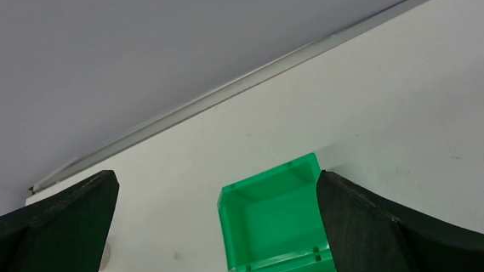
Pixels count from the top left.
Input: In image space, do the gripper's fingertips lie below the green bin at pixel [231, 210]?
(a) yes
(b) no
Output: (b) no
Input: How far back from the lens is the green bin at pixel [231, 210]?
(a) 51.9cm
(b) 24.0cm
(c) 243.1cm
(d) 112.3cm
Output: (a) 51.9cm
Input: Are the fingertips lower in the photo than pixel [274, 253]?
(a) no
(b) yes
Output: (a) no
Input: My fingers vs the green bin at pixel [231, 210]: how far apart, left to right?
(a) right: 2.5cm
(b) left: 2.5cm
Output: (a) right: 2.5cm
